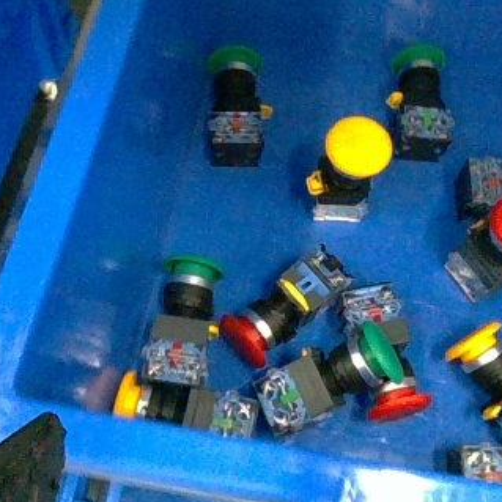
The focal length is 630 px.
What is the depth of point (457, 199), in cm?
43.0
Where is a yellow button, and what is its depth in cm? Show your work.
Position in the image: (356, 147)
Endpoints: (326, 147), (392, 147)
Apparent size = 392 - 326 = 66 px
Physical size ~ 3.7 cm
Depth = focal length * physical size / apparent size = 630 * 3.7 / 66 = 35.3 cm
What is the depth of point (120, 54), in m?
0.265
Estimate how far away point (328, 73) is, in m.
0.465
